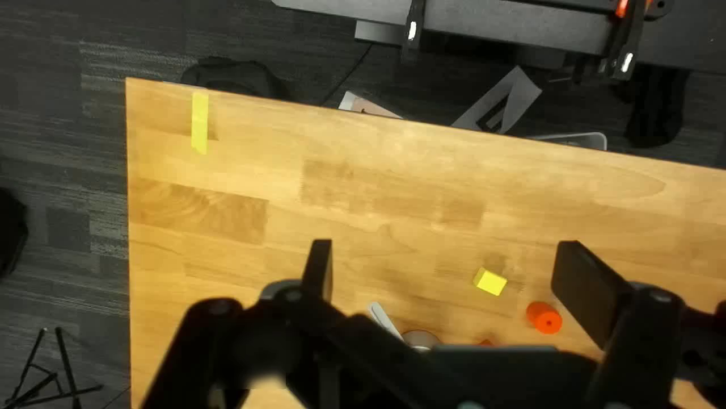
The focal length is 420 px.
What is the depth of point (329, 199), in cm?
62.5
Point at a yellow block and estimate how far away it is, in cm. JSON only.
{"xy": [490, 282], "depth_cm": 59.4}
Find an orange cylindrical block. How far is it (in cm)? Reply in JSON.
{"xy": [543, 316], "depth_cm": 59.0}
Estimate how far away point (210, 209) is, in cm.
65.6
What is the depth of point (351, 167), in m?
0.608
